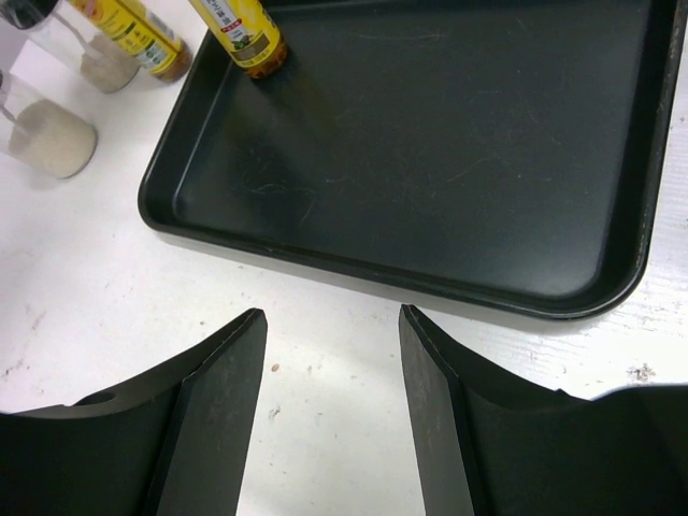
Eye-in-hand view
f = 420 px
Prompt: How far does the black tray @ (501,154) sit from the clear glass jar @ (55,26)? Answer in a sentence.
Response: The 3D distance between the clear glass jar @ (55,26) and the black tray @ (501,154) comes to 39.0 centimeters.

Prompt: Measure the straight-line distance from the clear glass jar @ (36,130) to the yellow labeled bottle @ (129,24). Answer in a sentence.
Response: The straight-line distance between the clear glass jar @ (36,130) and the yellow labeled bottle @ (129,24) is 12.7 centimeters.

